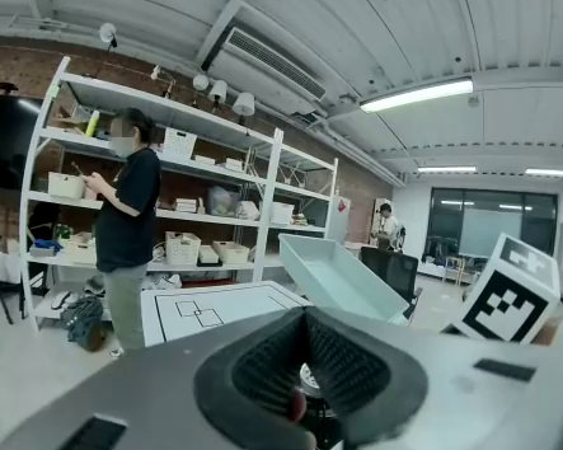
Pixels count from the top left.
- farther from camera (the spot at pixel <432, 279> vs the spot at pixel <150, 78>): The spot at pixel <432, 279>
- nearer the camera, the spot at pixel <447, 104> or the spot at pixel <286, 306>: The spot at pixel <286, 306>
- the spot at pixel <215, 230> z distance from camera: 2.25 meters
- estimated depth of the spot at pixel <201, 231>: 2.15 meters
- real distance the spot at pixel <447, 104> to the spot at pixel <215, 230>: 3.41 meters
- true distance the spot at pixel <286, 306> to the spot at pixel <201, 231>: 1.73 meters
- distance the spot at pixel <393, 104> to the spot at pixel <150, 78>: 2.67 meters
